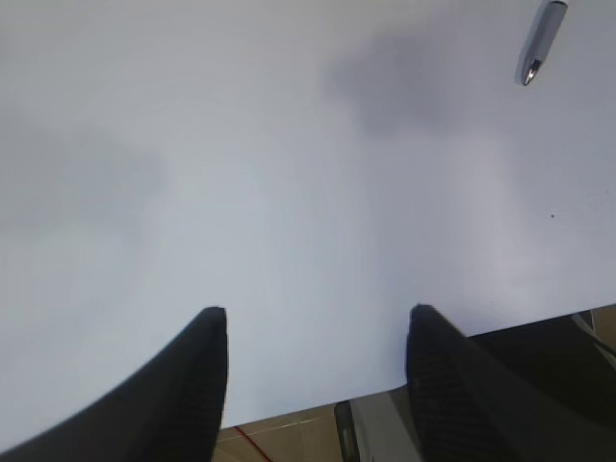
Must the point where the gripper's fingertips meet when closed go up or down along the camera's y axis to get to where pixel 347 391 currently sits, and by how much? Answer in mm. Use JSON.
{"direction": "down", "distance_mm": 91}

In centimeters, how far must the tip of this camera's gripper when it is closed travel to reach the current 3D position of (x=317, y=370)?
22.1

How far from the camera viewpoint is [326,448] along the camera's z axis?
3.621ft

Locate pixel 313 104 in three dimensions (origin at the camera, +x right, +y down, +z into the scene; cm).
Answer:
(0.3, -7.4, 31.7)

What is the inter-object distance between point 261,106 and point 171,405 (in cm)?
25.9

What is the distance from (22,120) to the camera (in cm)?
31.2

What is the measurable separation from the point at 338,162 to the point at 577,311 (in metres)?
0.196

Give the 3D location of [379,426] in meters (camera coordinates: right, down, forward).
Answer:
(0.101, 0.300, 0.674)

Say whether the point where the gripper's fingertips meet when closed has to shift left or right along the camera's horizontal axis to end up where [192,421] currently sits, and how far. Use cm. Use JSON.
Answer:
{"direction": "left", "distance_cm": 2.4}

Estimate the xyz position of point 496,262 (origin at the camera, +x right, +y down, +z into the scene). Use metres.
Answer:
(0.129, 0.033, 0.327)

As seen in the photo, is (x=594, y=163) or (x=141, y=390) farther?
(x=594, y=163)

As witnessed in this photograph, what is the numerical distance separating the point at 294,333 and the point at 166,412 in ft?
0.839

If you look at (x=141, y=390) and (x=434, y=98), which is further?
(x=434, y=98)

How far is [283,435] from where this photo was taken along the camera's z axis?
1.104 m

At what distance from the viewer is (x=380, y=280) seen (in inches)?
12.82

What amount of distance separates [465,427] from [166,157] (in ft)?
0.903

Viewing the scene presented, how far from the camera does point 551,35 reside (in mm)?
312

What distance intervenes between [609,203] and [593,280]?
54 mm

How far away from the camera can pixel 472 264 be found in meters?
0.327

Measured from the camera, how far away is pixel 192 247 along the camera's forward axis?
32.1 centimetres

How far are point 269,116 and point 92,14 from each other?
0.429 ft

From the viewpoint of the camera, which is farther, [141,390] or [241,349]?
[241,349]

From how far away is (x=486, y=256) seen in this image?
12.87 inches

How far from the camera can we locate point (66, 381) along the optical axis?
12.79 inches

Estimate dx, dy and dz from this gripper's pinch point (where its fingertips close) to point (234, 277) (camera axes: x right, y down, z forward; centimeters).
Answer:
(-5.3, 1.1, 20.2)
